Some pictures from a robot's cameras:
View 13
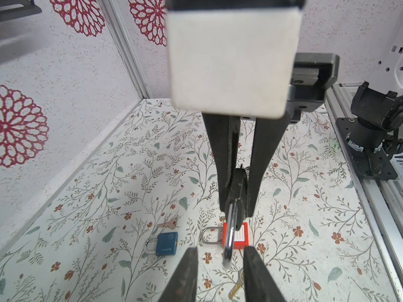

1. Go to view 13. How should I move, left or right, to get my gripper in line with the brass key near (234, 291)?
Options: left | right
right
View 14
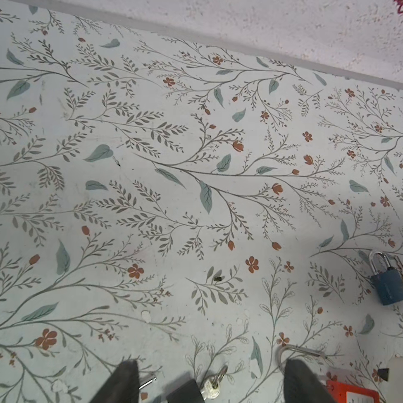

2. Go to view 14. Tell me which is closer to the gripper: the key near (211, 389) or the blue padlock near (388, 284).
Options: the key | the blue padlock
the key
